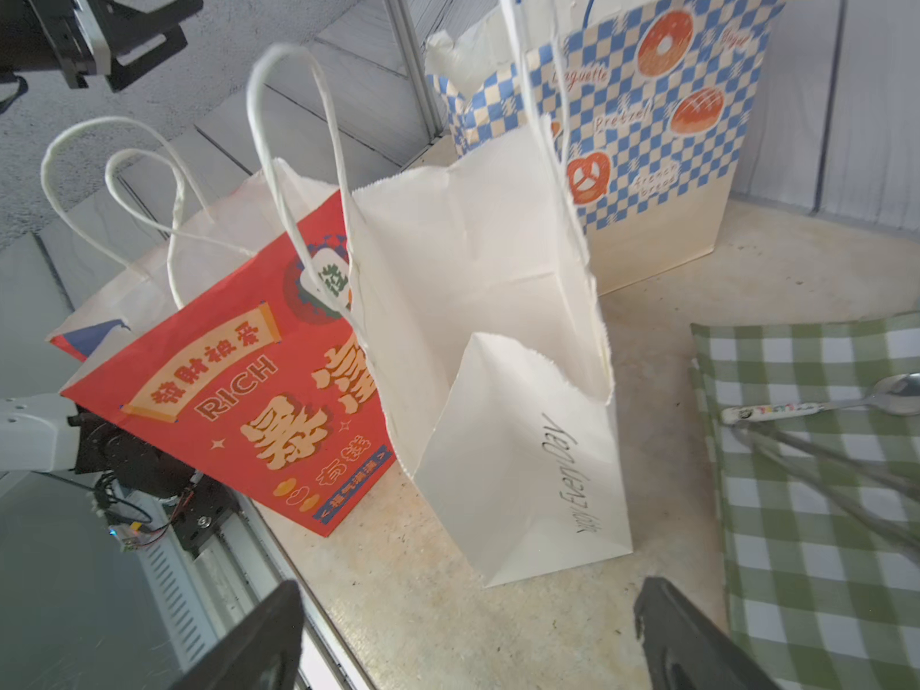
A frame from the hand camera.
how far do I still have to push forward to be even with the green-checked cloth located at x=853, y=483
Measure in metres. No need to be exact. Approximately 0.18 metres.
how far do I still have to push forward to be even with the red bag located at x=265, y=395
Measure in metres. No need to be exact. Approximately 0.19 metres.
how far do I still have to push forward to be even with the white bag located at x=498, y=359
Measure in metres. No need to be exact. Approximately 0.10 metres.
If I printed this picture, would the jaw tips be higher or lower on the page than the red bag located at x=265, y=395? Lower.
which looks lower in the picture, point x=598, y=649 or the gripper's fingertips Point x=598, y=649.
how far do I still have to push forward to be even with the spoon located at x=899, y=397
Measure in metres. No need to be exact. Approximately 0.22 metres.
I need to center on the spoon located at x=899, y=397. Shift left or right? Right.
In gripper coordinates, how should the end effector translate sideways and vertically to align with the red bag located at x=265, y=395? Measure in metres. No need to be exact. Left by 0.16 metres and down by 0.06 metres.
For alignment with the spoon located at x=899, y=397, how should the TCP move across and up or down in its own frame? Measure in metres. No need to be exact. Right by 0.36 metres and down by 0.08 metres.
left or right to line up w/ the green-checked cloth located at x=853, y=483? Right.
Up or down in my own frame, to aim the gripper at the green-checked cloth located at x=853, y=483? Down.
